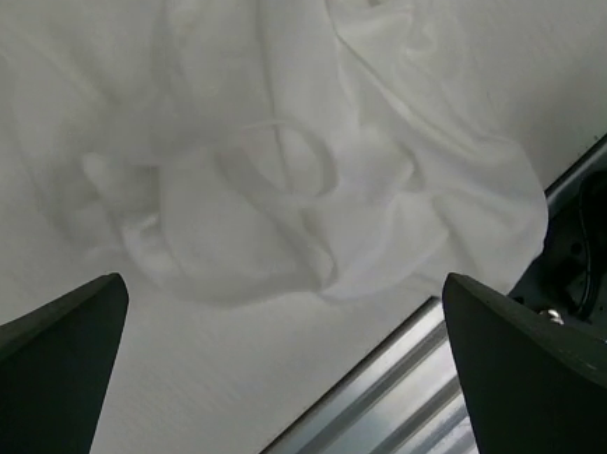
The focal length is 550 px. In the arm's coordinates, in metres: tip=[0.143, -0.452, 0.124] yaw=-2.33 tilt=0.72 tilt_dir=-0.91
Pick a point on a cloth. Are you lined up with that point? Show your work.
Cloth: at (295, 150)
Going straight down, the gripper lands at: (260, 232)
Offset right in the picture ≈ 0.014 m
Offset up in the picture ≈ 0.032 m
Picture right, in the arm's axes = (cos(yaw), sin(yaw)) = (cos(-2.33), sin(-2.33)) = (-0.688, -0.725)
Picture up, in the arm's axes = (-sin(yaw), cos(yaw)) = (0.725, -0.688)
Move = offset right × picture right + offset up × picture up = 0.014 × (-0.688, -0.725) + 0.032 × (0.725, -0.688) = (0.014, -0.032) m
Target = tip + move = (0.143, -0.452) + (0.014, -0.032) = (0.157, -0.484) m
Distance to move = √(0.014² + (-0.032)²) = 0.035 m
Lined up (within 0.02 m)? 0.035 ≥ 0.02, so no
